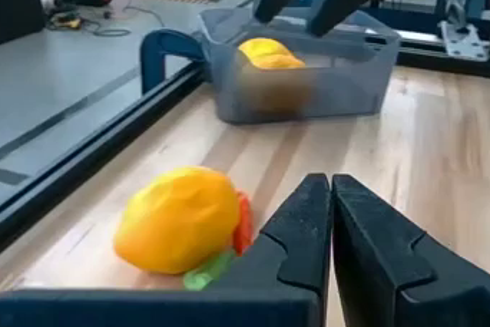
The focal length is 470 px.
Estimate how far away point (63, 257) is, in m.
0.28
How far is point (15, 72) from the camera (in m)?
2.81
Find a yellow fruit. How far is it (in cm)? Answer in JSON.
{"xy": [181, 215], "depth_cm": 26.0}
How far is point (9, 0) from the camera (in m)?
3.24
